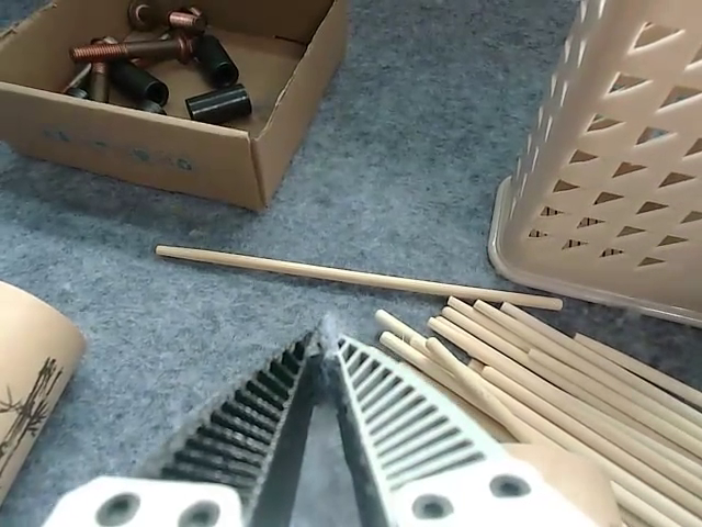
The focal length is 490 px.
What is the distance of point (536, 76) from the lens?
0.332 m

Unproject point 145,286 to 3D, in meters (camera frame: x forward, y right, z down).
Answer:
(0.237, -0.098, 0.011)

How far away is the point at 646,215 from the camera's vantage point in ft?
0.607

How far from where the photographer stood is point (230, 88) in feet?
0.954

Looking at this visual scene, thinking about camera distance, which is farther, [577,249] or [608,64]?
[577,249]

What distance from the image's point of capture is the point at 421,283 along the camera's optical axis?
23.2cm

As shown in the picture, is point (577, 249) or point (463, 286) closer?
point (577, 249)

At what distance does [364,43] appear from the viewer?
351 mm

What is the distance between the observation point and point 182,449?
87mm

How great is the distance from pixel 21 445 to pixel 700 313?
0.277 m

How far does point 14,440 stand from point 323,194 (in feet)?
0.566

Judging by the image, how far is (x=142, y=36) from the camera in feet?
1.144

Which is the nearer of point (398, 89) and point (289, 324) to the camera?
point (289, 324)

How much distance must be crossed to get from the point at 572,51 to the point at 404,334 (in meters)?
0.124

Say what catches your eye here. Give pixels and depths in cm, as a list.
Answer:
- cardboard box (133,154): 25.0 cm

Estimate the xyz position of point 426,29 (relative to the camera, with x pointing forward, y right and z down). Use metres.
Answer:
(0.362, 0.055, -0.170)

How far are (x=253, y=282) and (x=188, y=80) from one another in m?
0.161

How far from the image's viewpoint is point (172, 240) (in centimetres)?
25.2
